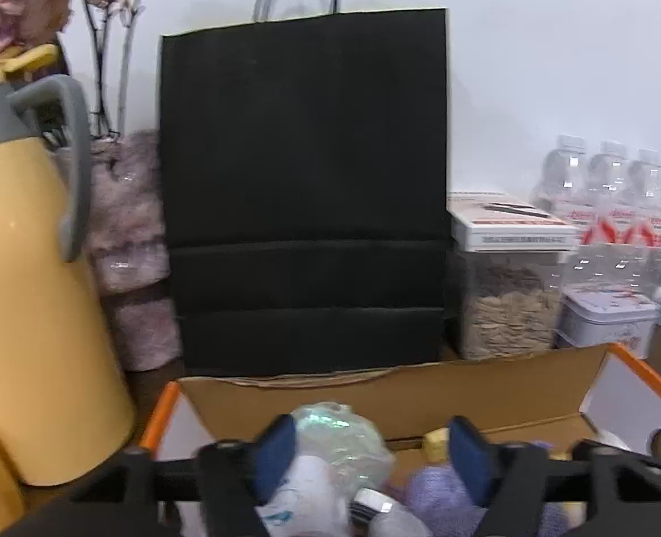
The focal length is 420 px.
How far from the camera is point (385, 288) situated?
0.367 metres

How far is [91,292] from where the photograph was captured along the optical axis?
0.289 metres

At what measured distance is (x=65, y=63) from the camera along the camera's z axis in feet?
1.024

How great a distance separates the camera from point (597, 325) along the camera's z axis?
13.69 inches

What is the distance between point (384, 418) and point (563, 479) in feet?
0.693

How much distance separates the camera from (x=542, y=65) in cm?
40.2

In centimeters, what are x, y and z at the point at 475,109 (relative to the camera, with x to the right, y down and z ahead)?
(15.4, -18.0, 42.4)

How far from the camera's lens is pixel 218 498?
0.071 meters

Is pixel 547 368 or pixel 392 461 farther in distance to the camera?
pixel 547 368

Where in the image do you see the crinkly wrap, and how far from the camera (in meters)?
[341, 435], 0.226 meters

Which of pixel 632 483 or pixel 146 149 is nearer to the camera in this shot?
pixel 632 483

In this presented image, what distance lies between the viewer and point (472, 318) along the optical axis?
37.1 cm

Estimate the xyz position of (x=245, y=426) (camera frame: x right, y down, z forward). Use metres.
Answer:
(-0.062, 0.109, 0.276)

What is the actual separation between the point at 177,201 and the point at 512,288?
311mm

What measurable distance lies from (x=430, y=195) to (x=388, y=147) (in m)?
0.053

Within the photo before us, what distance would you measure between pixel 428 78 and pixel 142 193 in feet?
0.870

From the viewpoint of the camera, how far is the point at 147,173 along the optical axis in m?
0.357

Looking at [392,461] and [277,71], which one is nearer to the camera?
[392,461]
